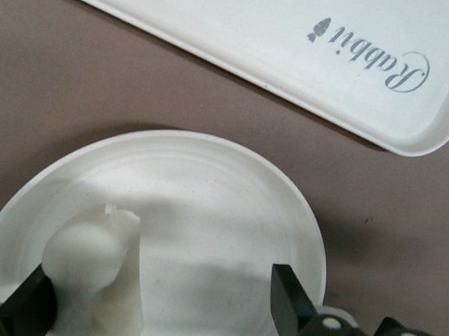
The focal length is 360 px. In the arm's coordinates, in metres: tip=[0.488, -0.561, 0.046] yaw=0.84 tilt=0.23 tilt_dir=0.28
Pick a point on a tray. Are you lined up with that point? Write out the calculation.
Tray: pixel (350, 19)
Where the gripper would land: (155, 242)
Error right in the image ≈ 0.114 m
Error up in the image ≈ 0.123 m
Image right, in the arm's axes = (cos(yaw), sin(yaw)) = (cos(0.84), sin(0.84)) = (0.667, 0.745)
Image up, in the arm's axes = (-sin(yaw), cos(yaw)) = (-0.745, 0.667)
Move = error right * image right + error up * image up = 0.114 * (0.667, 0.745) + 0.123 * (-0.745, 0.667) = (-0.016, 0.167) m
Target = tip + move = (0.488, -0.561) + (-0.016, 0.167) = (0.472, -0.394) m
Length of the move = sqrt((-0.016)^2 + 0.167^2) = 0.168 m
Lined up (within 0.02 m)? 0.168 >= 0.02, so no
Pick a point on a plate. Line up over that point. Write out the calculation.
Plate: pixel (223, 215)
Where the gripper would land: (155, 242)
Error right in the image ≈ 0.040 m
Error up in the image ≈ 0.013 m
Image right, in the arm's axes = (cos(yaw), sin(yaw)) = (cos(0.84), sin(0.84)) = (0.667, 0.745)
Image up, in the arm's axes = (-sin(yaw), cos(yaw)) = (-0.745, 0.667)
Move = error right * image right + error up * image up = 0.040 * (0.667, 0.745) + 0.013 * (-0.745, 0.667) = (0.017, 0.038) m
Target = tip + move = (0.488, -0.561) + (0.017, 0.038) = (0.505, -0.523) m
Length of the move = sqrt(0.017^2 + 0.038^2) = 0.042 m
Lined up before moving (within 0.02 m)? 0.042 >= 0.02, so no
